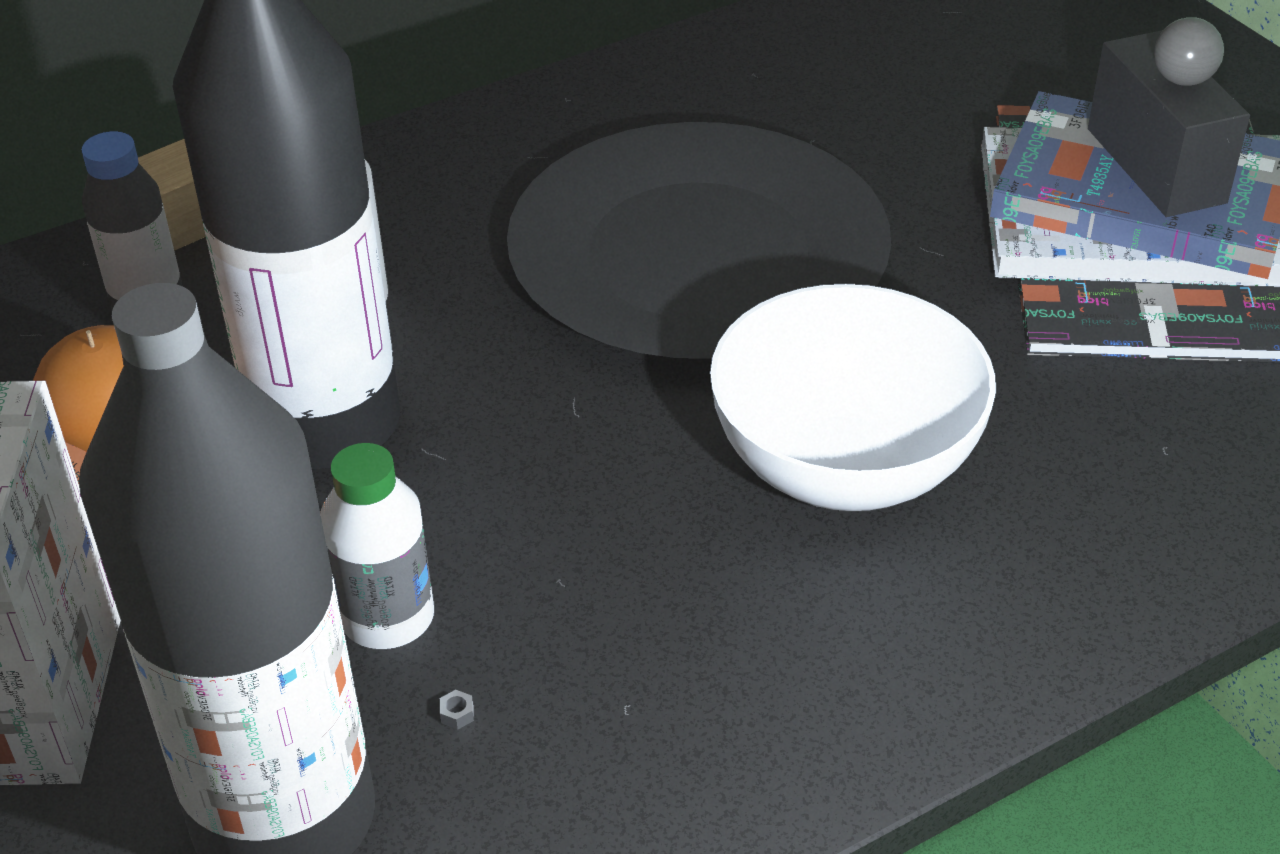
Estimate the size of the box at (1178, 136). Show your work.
True span ≈ 11.6 cm
Edges: (1100, 58), (1230, 188)
Apparent span = √((1230 - 1100)² + (188 - 58)²) = 184 px
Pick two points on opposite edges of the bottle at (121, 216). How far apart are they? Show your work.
True span ≈ 4.5 cm
Edges: (88, 226), (163, 206)
Apparent span = √((163 - 88)² + (226 - 206)²) = 78 px
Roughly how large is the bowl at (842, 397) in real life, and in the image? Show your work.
True span ≈ 15.2 cm
Edges: (714, 397), (993, 397)
Apparent span = 993 - 714 = 279 px
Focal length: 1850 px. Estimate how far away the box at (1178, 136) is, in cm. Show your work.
Depth = focal length · true span / apparent span = 1850 · 11.6 / 184 = 116.6 cm
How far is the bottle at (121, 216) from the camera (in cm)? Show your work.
Depth = focal length · true span / apparent span = 1850 · 4.5 / 78 = 106.7 cm
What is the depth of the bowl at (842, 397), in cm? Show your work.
Depth = focal length · true span / apparent span = 1850 · 15.2 / 279 = 100.8 cm
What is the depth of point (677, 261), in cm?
117.0
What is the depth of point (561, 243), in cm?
117.6
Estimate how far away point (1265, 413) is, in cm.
106.7
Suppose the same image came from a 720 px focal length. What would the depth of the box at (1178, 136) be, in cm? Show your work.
Depth = focal length · true span / apparent span = 720 · 11.6 / 184 = 45.4 cm
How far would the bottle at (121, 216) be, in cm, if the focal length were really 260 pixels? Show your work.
Depth = focal length · true span / apparent span = 260 · 4.5 / 78 = 15.0 cm
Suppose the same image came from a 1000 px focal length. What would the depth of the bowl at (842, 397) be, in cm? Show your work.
Depth = focal length · true span / apparent span = 1000 · 15.2 / 279 = 54.5 cm
